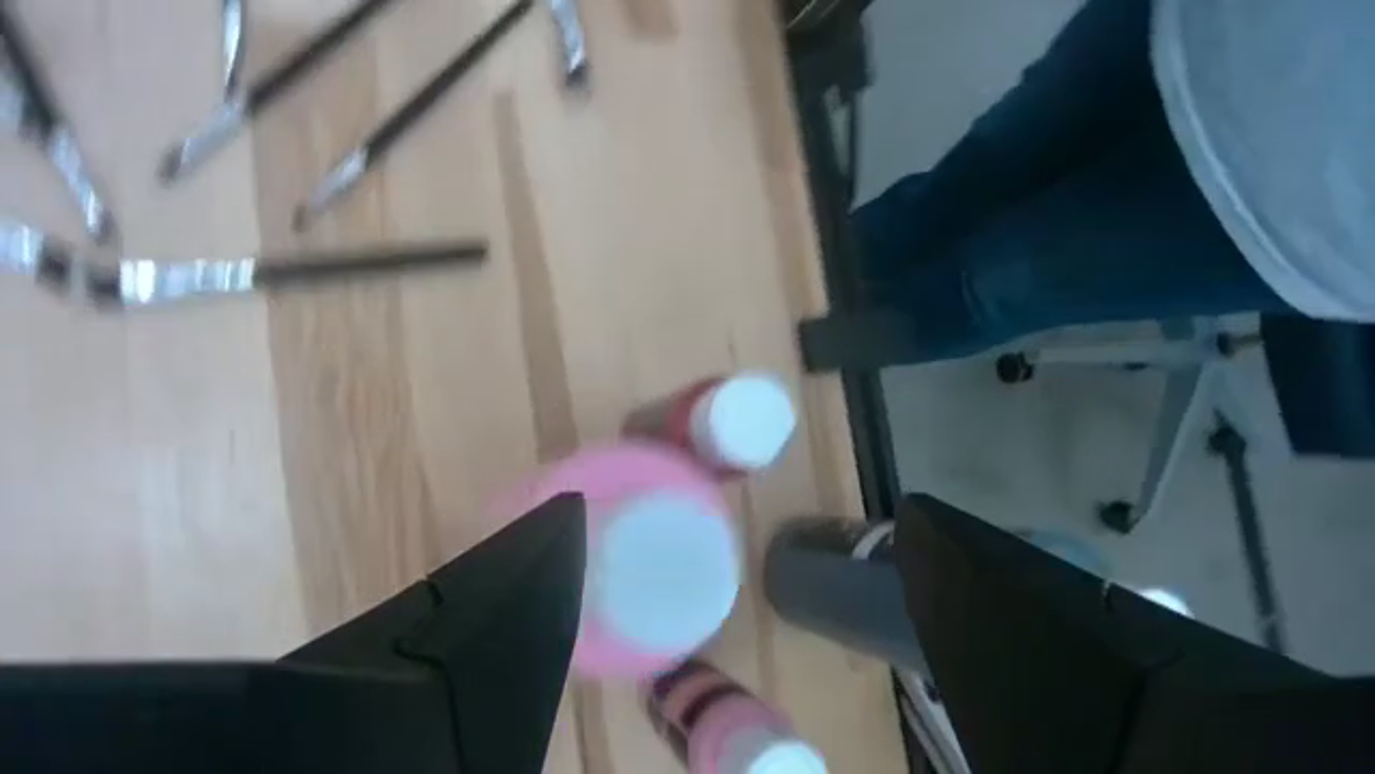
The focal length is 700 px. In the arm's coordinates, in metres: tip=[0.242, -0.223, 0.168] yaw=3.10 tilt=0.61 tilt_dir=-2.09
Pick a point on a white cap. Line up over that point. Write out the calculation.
White cap: at (662, 564)
Going straight down, the gripper lands at: (715, 517)
Offset right in the image ≈ -0.010 m
Offset up in the image ≈ -0.007 m
Image right, in the arm's axes = (cos(yaw), sin(yaw)) = (cos(3.10), sin(3.10)) = (-0.999, 0.042)
Image up, in the arm's axes = (-sin(yaw), cos(yaw)) = (-0.042, -0.999)
Move = offset right × image right + offset up × image up = -0.010 × (-0.999, 0.042) + (-0.007) × (-0.042, -0.999) = (0.010, 0.007) m
Target = tip + move = (0.242, -0.223) + (0.010, 0.007) = (0.252, -0.216) m
Length of the move = √(0.010² + 0.007²) = 0.012 m
Lined up already (within 0.02 m)? 0.012 < 0.02, so yes
